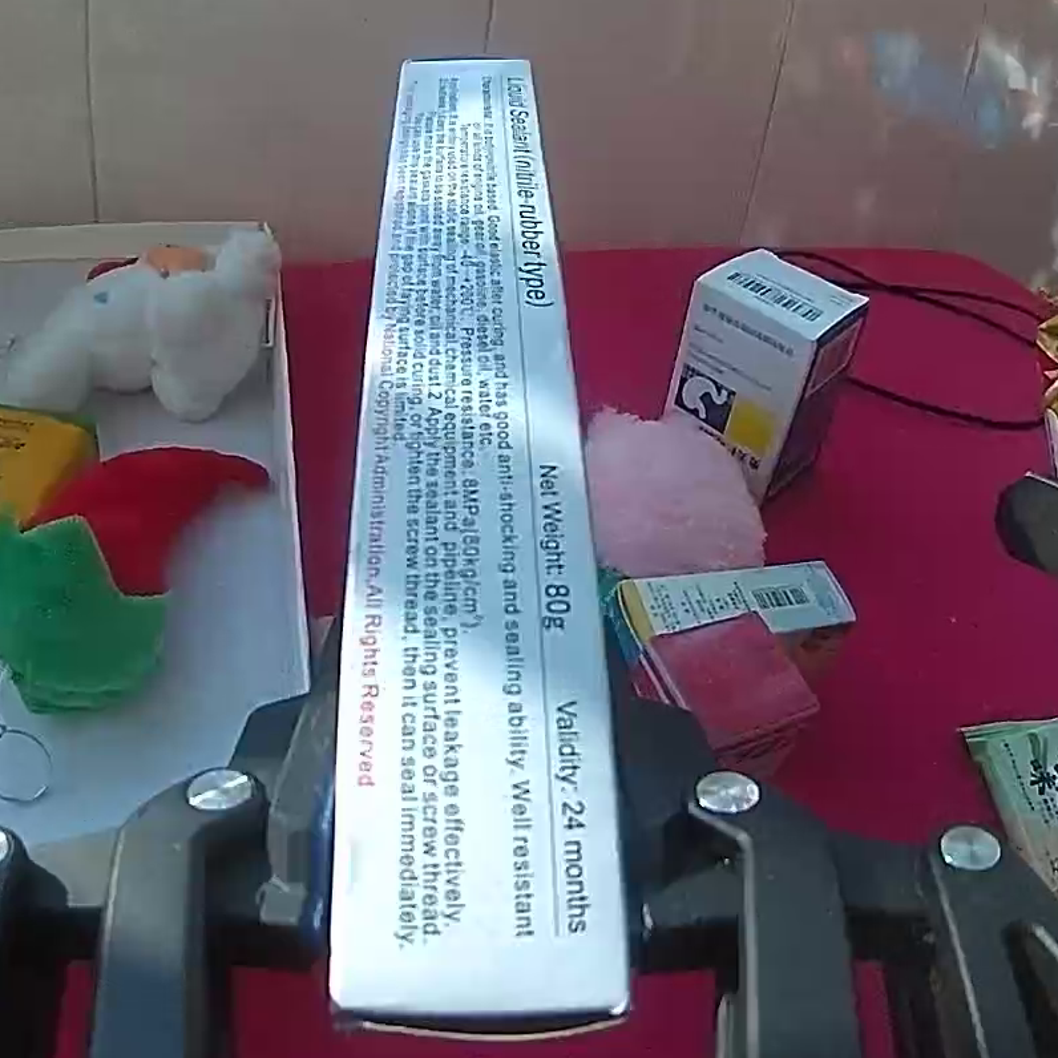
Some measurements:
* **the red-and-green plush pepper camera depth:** 6.9 inches.
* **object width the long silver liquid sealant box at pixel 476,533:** 1.1 inches.
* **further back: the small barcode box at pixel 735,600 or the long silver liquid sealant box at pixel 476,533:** The small barcode box.
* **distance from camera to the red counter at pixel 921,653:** 9.7 inches.
